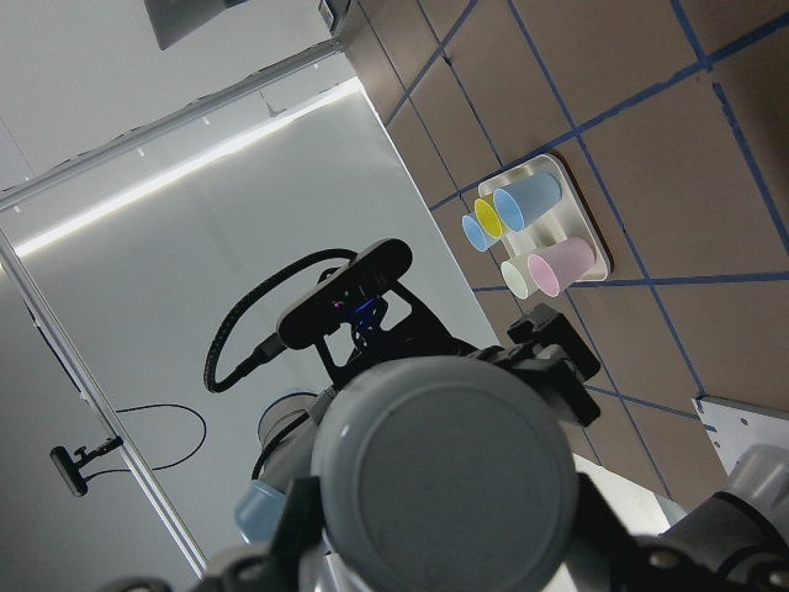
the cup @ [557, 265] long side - 3.8 in
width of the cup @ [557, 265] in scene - 2.5 in
